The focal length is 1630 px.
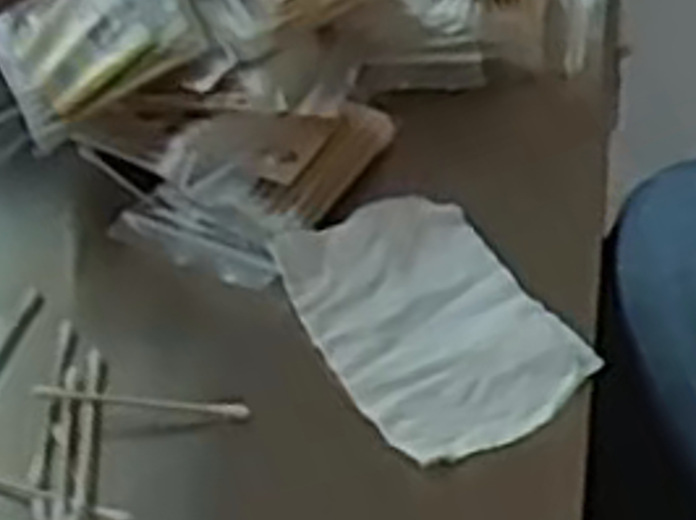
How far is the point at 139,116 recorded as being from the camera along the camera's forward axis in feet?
1.994

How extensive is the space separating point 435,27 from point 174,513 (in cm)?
22.0

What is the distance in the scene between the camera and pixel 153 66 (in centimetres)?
59.4

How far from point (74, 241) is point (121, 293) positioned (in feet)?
0.101

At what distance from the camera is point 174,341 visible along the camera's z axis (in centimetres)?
58.1

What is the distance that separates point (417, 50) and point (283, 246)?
0.100 metres

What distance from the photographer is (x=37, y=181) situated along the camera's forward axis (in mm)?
628

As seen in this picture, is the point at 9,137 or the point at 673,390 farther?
the point at 9,137

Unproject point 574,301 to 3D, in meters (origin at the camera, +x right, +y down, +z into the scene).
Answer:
(0.084, 0.015, 0.605)

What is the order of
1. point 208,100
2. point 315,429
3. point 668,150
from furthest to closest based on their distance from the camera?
1. point 668,150
2. point 208,100
3. point 315,429

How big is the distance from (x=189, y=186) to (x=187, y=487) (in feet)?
0.400

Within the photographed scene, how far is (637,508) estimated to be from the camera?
65.2 cm

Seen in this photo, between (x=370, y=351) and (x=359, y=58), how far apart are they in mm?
127

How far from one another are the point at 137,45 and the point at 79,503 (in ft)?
0.542

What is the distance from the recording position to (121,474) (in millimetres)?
533

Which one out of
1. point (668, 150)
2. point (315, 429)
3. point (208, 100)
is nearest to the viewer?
point (315, 429)

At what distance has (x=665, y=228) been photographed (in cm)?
57.1

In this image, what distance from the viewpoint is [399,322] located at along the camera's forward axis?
0.570m

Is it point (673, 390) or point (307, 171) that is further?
point (307, 171)

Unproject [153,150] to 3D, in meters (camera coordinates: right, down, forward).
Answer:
(-0.070, -0.040, 0.606)

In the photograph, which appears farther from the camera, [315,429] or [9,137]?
[9,137]

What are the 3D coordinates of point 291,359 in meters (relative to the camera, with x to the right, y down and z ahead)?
(-0.019, 0.034, 0.568)

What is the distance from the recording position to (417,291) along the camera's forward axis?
579mm
